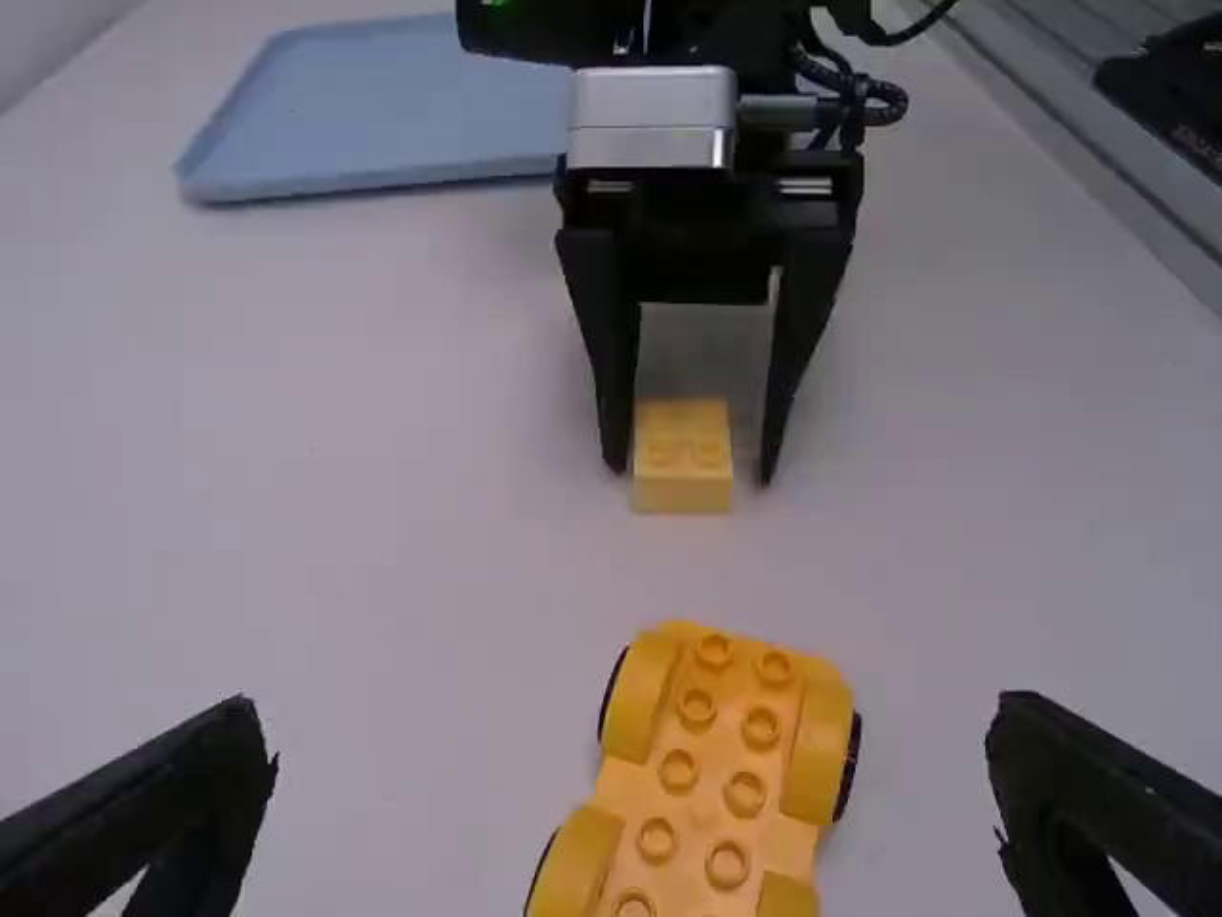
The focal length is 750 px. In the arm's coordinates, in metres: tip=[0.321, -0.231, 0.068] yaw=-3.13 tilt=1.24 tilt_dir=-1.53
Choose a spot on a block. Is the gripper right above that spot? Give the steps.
Block: at (682, 461)
Where the gripper would land: (671, 913)
Offset right in the image ≈ 0.011 m
Offset up in the image ≈ 0.133 m
Image right, in the arm's axes = (cos(yaw), sin(yaw)) = (cos(-3.13), sin(-3.13)) = (-1.000, -0.012)
Image up, in the arm's axes = (-sin(yaw), cos(yaw)) = (0.012, -1.000)
Move = offset right × image right + offset up × image up = 0.011 × (-1.000, -0.012) + 0.133 × (0.012, -1.000) = (-0.009, -0.133) m
New position = tip + move = (0.321, -0.231) + (-0.009, -0.133) = (0.312, -0.364) m
Distance to move = √((-0.009)² + (-0.133)²) = 0.133 m
Lined up (within 0.02 m)? 0.133 ≥ 0.02, so no
